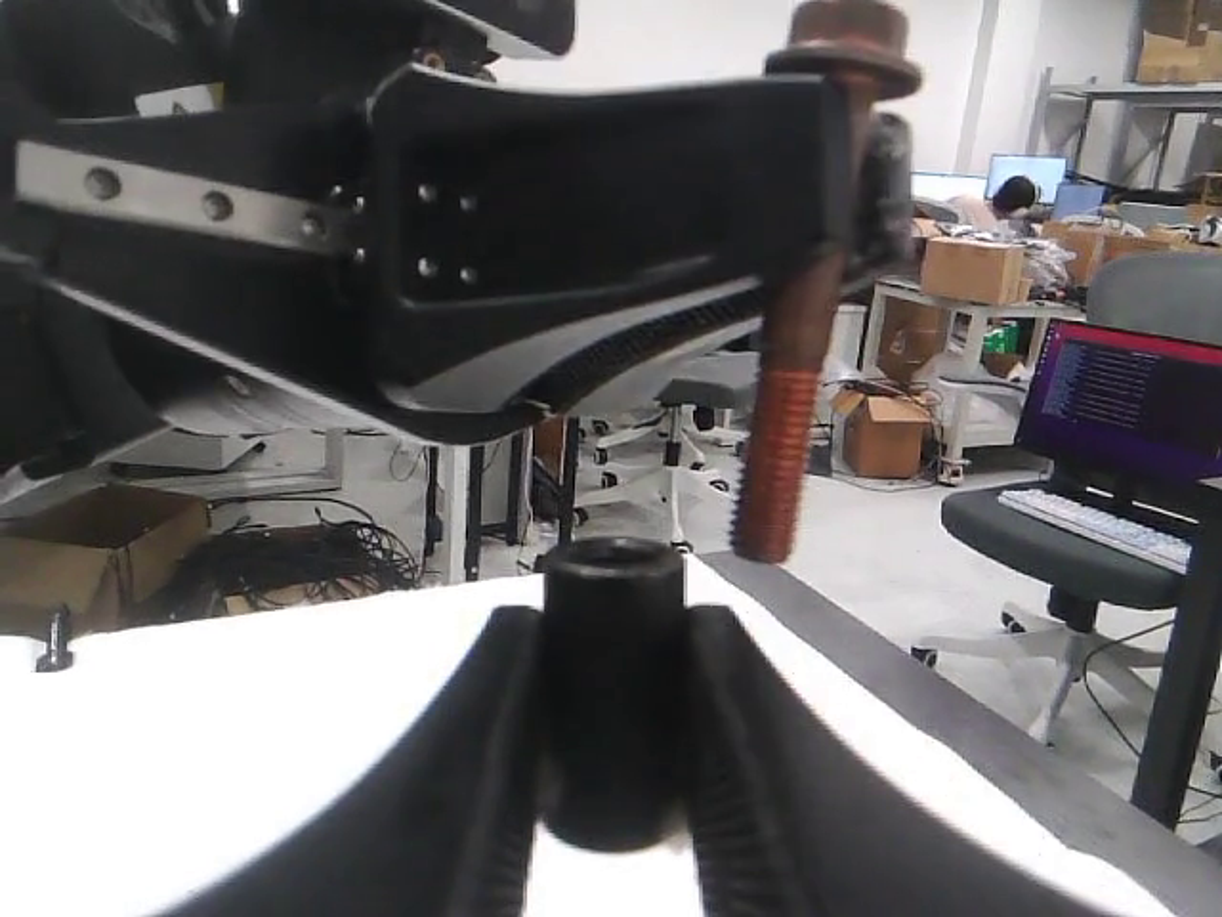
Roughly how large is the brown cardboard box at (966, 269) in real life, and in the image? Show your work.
Actual span ≈ 35.5 cm
Edge pixels: (923, 265), (1021, 276)
Apparent span = √((1021 - 923)² + (276 - 265)²) = 99 px
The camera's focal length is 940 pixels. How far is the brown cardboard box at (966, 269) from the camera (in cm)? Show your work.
Depth = focal length × actual span / apparent span = 940 × 35.5 / 99 = 337.1 cm
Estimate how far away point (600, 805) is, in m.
0.10
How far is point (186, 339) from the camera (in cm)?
14.5
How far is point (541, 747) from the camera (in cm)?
10.8
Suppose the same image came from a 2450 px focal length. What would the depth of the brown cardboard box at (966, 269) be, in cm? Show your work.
Depth = focal length × actual span / apparent span = 2450 × 35.5 / 99 = 878.5 cm
